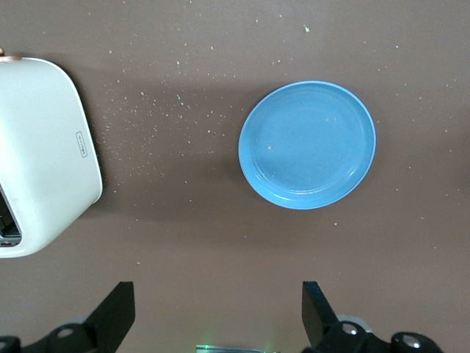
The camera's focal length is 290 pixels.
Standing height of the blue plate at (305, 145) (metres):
0.02
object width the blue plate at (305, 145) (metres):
0.20
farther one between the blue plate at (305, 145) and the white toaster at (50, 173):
blue plate
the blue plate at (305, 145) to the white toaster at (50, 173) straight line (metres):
0.35
